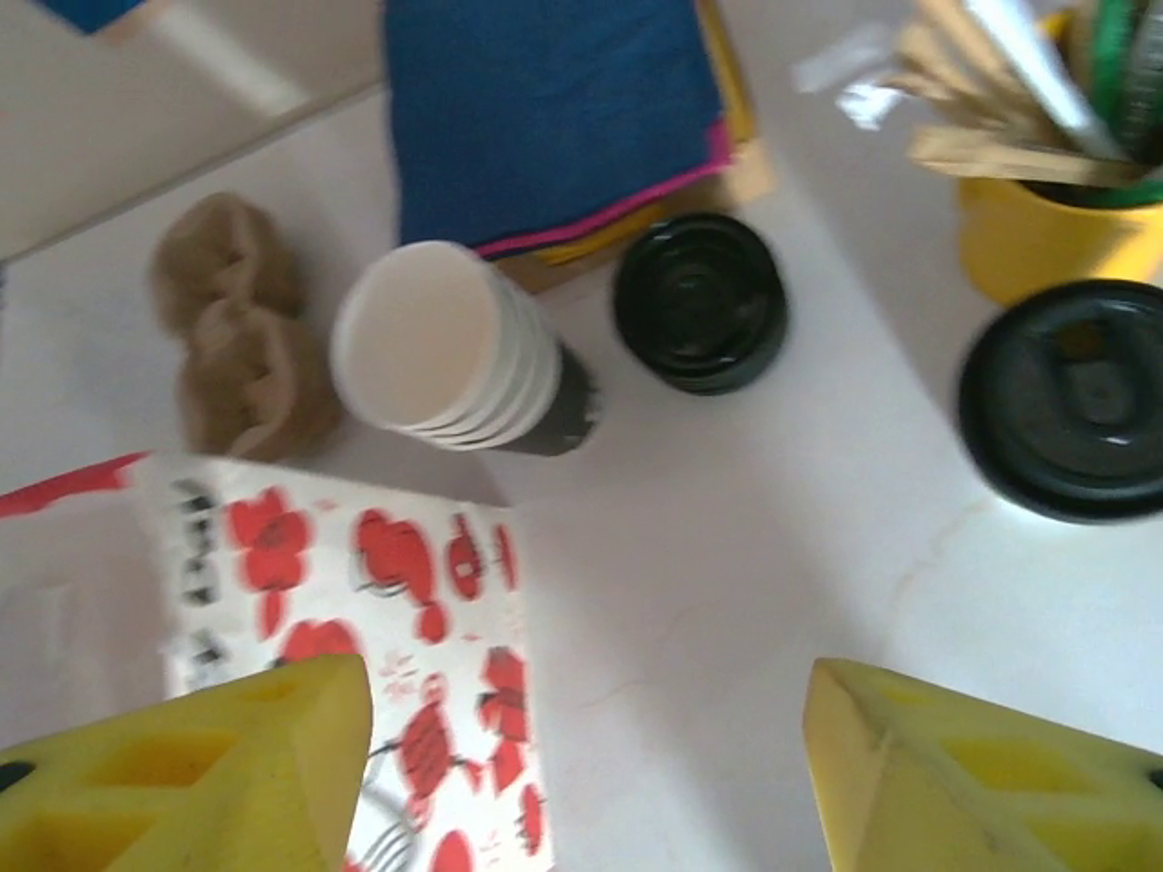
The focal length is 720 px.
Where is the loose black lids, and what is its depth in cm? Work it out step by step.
Position in the image: (700, 304)
Edges: (639, 238), (767, 366)
Apparent size = √((767 - 639)² + (366 - 238)²) = 181 px
True size ≈ 9.7 cm
Depth = focal length · true size / apparent size = 720 · 9.7 / 181 = 38.6 cm
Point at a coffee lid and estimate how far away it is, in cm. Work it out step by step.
Position in the image: (1073, 422)
Edges: (1059, 286), (1059, 518)
Apparent size = 518 - 286 = 232 px
True size ≈ 8.3 cm
Depth = focal length · true size / apparent size = 720 · 8.3 / 232 = 25.8 cm
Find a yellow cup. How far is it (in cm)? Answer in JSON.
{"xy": [1054, 237], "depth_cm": 28.4}
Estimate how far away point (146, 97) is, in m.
0.597
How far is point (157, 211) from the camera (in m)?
0.674
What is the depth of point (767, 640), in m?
0.385
